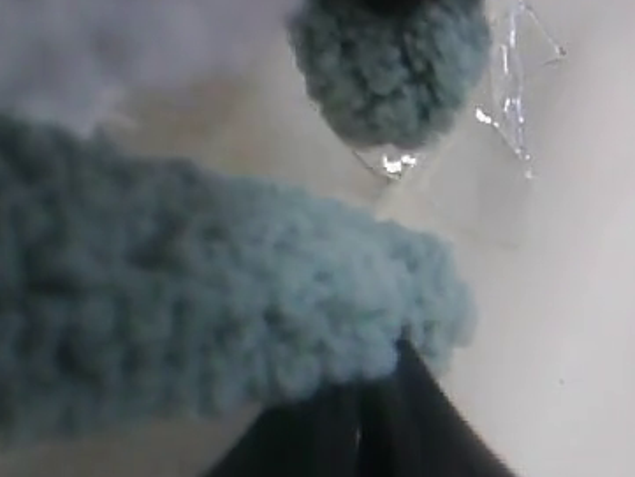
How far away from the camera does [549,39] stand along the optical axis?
0.25 m

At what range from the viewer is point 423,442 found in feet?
0.29

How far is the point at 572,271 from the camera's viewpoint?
21.7 cm

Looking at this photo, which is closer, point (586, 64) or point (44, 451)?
point (44, 451)

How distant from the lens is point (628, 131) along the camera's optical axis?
251 mm

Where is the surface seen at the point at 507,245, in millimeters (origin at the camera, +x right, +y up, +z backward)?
(47, -2, -211)

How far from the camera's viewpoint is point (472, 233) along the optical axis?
0.21 metres

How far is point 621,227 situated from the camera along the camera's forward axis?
23.2 cm

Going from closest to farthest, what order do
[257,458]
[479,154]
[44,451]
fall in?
[257,458] < [44,451] < [479,154]

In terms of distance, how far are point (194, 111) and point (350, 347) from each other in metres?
0.10

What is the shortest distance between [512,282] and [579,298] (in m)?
0.02

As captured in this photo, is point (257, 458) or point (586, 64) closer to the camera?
point (257, 458)

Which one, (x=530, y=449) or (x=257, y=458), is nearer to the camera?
(x=257, y=458)

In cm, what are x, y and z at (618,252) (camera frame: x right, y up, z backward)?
(8.0, -0.4, -22.8)

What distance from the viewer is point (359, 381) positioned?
102 millimetres

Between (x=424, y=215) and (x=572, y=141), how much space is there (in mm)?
62

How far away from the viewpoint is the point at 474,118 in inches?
8.85

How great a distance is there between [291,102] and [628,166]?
0.10 meters

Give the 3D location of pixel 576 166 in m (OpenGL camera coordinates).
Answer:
(0.071, 0.020, -0.234)

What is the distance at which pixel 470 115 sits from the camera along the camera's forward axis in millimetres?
225

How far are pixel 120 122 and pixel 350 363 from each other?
9.6 centimetres

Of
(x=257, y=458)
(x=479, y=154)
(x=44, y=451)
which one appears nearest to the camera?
(x=257, y=458)
